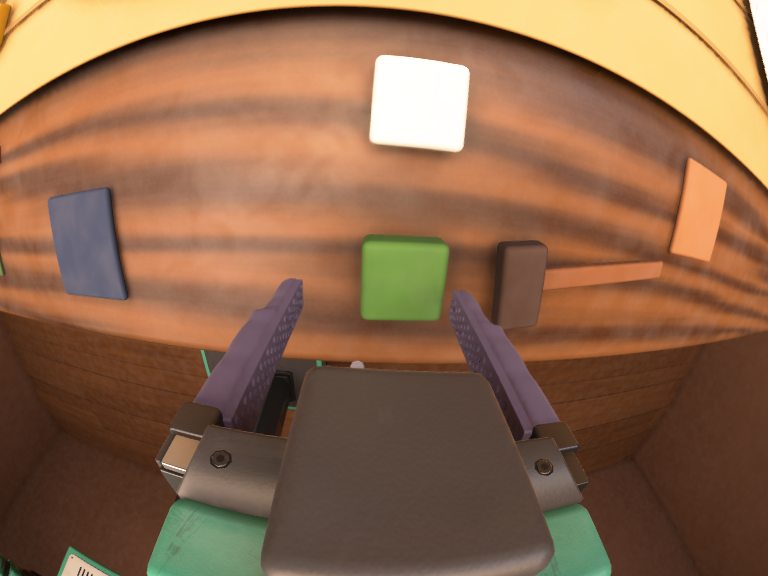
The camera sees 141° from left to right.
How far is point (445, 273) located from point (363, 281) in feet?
0.171

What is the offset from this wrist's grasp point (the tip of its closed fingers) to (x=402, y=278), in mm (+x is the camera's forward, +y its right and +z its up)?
(25, 15, 12)

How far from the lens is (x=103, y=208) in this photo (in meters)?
0.172

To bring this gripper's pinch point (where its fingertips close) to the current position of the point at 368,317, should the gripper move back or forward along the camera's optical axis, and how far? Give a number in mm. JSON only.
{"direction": "forward", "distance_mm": 36}

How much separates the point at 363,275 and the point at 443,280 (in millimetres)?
51

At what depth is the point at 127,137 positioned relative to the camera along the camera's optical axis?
0.524 feet

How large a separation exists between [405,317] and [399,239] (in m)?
0.052

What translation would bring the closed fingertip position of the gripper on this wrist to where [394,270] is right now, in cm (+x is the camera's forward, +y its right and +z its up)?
(2.3, 1.0, 1.7)

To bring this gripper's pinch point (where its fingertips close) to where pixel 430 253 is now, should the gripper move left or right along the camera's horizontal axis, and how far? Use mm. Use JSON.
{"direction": "right", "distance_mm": 32}

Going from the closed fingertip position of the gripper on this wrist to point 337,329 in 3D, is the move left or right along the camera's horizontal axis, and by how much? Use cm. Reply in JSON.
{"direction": "left", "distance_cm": 3.2}

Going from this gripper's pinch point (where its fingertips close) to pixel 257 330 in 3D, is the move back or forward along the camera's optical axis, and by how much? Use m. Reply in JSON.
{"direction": "back", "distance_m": 0.057}

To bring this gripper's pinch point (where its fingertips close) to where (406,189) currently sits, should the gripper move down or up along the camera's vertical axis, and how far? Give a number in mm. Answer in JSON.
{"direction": "up", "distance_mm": 69}

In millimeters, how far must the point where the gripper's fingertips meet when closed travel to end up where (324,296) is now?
67

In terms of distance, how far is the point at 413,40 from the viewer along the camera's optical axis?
0.501ft

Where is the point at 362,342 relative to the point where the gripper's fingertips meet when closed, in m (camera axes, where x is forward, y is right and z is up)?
(0.072, -0.013, -0.037)

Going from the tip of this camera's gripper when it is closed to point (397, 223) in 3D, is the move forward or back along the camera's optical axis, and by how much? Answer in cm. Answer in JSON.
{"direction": "forward", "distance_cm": 3.5}

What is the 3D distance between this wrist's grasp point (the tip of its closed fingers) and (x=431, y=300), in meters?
0.047

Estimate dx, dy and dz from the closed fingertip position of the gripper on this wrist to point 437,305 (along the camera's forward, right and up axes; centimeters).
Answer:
(3.4, 3.9, -0.6)

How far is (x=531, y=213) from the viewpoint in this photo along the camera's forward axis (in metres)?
0.204

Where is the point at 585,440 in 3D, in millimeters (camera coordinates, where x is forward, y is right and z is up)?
(1587, 1330, -1007)
